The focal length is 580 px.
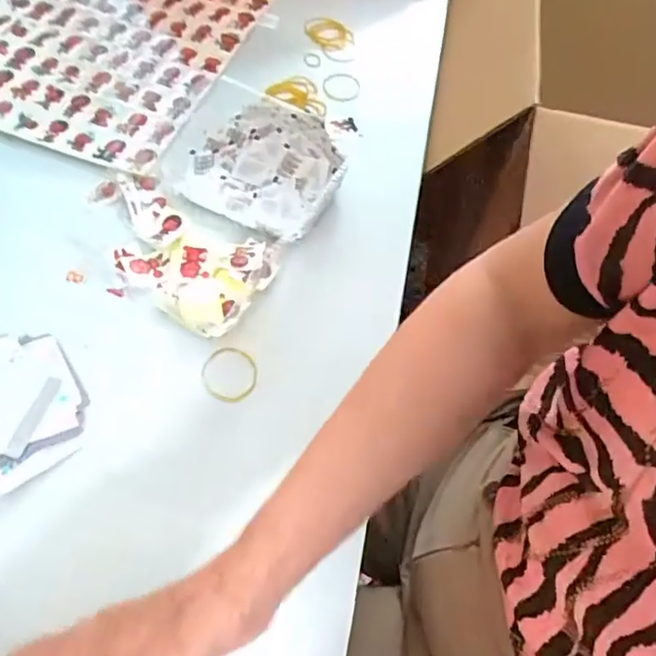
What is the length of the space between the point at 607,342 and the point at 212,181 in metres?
0.379

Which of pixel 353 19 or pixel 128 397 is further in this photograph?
pixel 353 19

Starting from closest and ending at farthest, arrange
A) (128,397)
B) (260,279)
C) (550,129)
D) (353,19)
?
(128,397), (260,279), (550,129), (353,19)

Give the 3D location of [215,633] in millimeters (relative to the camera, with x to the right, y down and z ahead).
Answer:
(-51, 138, 261)

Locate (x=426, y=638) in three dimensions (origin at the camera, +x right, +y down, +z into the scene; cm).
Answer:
(7.2, 22.8, 42.3)

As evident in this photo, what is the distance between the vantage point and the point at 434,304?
0.339 metres

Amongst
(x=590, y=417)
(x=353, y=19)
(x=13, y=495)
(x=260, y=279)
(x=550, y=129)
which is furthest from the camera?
(x=353, y=19)

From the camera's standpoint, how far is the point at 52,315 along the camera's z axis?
1.470 feet

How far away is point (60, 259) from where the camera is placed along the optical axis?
18.60 inches

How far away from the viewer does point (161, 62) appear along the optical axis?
615mm

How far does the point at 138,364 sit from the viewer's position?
1.432ft

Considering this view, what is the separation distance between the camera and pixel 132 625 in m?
0.262

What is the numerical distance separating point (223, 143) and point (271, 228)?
4.13 inches

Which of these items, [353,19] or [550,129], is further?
[353,19]

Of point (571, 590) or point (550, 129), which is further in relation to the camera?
point (550, 129)

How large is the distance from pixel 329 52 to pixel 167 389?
45.7 cm

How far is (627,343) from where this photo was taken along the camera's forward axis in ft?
0.882

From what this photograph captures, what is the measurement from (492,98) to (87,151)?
2.228ft

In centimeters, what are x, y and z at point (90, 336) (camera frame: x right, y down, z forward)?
(-18.3, 0.7, 44.4)

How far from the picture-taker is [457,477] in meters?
0.437

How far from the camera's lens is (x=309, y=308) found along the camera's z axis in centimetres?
49.8

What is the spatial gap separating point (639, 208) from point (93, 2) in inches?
25.82

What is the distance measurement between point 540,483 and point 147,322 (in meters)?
0.303
